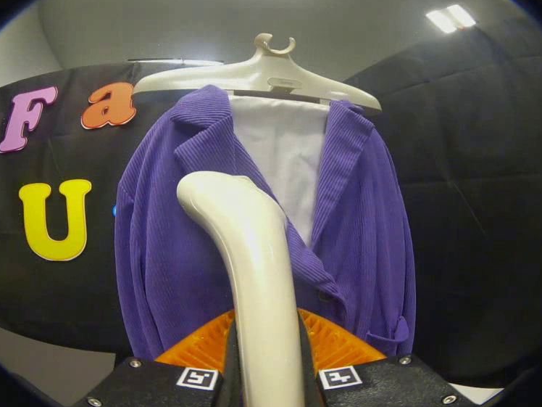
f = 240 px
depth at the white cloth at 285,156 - 10.9 in
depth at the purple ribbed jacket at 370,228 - 10.7 in
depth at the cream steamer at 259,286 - 4.4 in
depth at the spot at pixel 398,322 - 10.7 in
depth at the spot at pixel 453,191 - 21.4 in
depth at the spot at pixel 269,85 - 11.6 in
